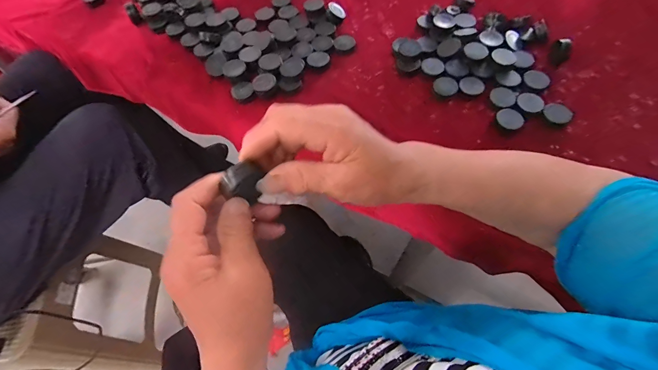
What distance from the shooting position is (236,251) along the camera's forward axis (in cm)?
20.0

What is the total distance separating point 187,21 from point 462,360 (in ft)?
1.92

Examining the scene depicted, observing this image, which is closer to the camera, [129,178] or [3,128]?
[3,128]

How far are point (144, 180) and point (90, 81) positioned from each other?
0.20m

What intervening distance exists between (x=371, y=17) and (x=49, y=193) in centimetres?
58.7

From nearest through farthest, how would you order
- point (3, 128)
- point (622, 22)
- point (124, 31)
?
point (622, 22) < point (3, 128) < point (124, 31)

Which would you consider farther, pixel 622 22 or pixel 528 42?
pixel 528 42

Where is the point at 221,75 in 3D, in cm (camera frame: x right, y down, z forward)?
(-15.6, -15.9, 46.7)

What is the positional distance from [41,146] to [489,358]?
643 mm

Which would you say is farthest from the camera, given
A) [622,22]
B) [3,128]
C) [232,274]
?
[3,128]

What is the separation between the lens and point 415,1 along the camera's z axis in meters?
0.54

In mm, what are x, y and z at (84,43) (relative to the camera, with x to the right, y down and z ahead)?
(-424, -245, 560)

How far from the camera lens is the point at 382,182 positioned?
23.1 cm

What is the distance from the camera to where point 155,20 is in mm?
535

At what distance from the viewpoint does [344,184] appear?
8.68 inches

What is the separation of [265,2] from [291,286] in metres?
0.47

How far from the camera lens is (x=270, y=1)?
544 millimetres

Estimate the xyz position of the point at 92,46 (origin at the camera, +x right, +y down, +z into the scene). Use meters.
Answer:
(-0.404, -0.236, 0.552)

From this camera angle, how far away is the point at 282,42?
488 mm

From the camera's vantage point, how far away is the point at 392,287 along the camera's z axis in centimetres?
49.2

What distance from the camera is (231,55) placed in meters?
0.49

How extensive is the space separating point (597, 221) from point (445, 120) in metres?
0.21
